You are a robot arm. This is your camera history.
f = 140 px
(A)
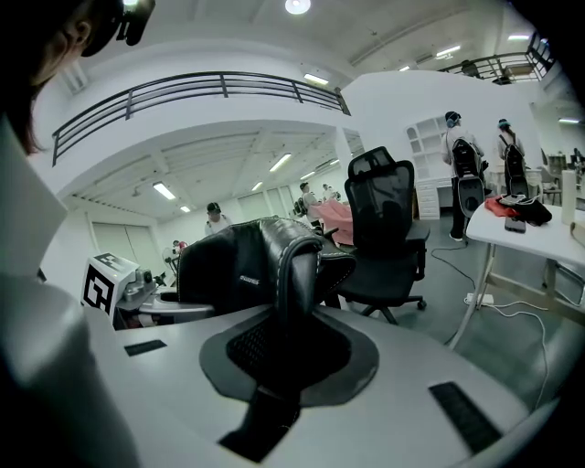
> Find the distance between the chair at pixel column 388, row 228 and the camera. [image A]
~0.80 meters.
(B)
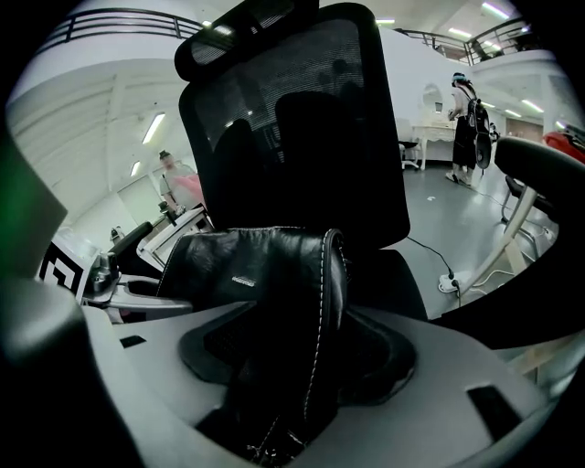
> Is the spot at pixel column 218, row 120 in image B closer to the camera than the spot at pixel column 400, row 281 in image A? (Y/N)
Y.
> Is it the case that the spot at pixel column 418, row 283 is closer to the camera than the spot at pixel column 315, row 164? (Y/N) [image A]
Y.
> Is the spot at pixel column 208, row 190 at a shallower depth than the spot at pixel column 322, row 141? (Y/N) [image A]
N.
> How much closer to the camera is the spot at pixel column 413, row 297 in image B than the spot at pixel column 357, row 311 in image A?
0.82 meters.
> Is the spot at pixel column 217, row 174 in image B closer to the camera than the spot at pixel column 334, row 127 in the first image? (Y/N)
Y.
